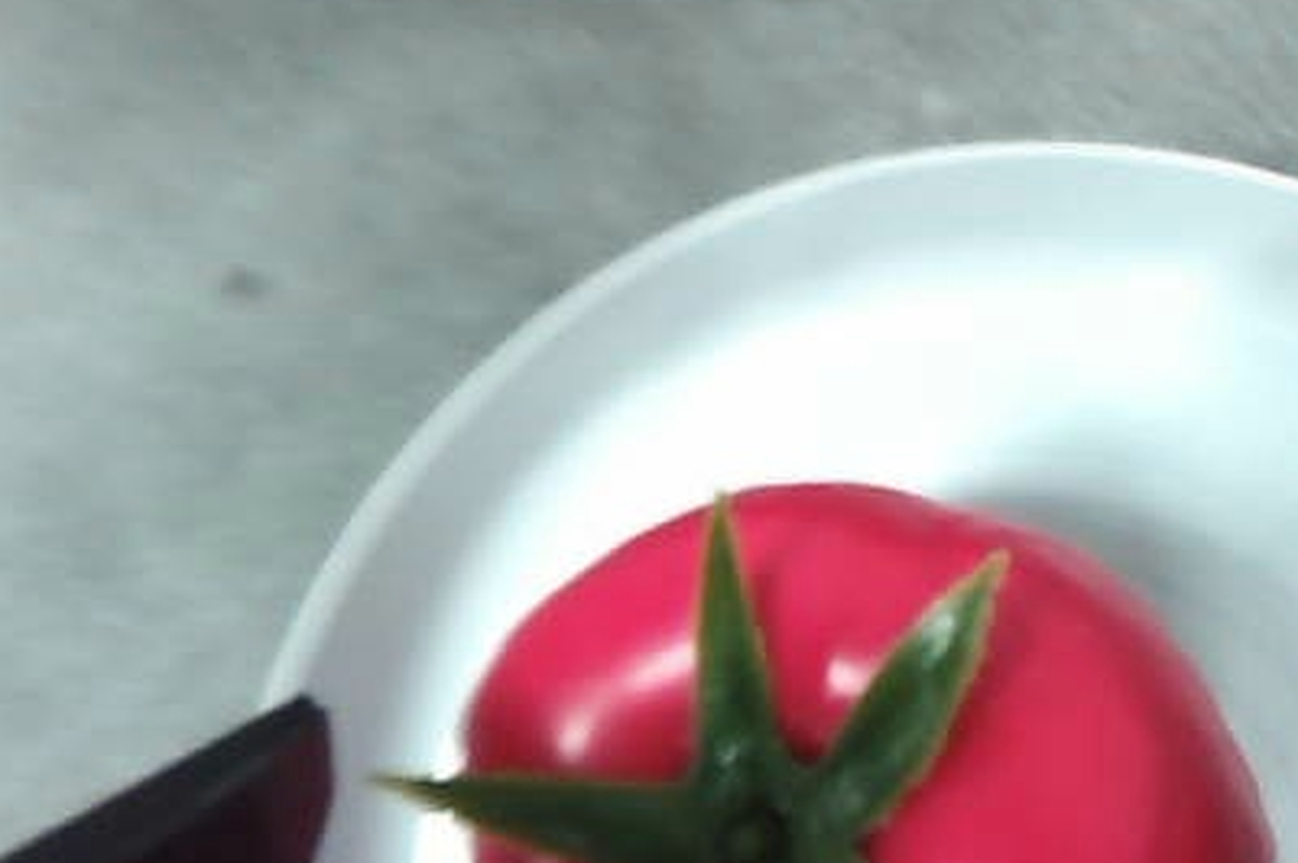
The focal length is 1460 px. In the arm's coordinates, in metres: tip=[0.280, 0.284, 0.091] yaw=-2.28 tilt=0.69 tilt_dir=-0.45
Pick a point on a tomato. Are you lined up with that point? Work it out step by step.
Tomato: pixel (1082, 848)
Going straight down, the gripper lands at: (855, 739)
Gap right in the picture ≈ 0.019 m
Gap up in the picture ≈ -0.009 m
Picture right, in the arm's axes = (cos(yaw), sin(yaw)) = (cos(-2.28), sin(-2.28)) = (-0.651, -0.759)
Picture up, in the arm's axes = (-sin(yaw), cos(yaw)) = (0.759, -0.651)
Move = gap right × picture right + gap up × picture up = 0.019 × (-0.651, -0.759) + (-0.009) × (0.759, -0.651) = (-0.019, -0.009) m
Goal = tip + move = (0.280, 0.284) + (-0.019, -0.009) = (0.261, 0.275) m
Distance to move = √((-0.019)² + (-0.009)²) = 0.021 m
Lined up (within 0.02 m)? 0.021 ≥ 0.02, so no
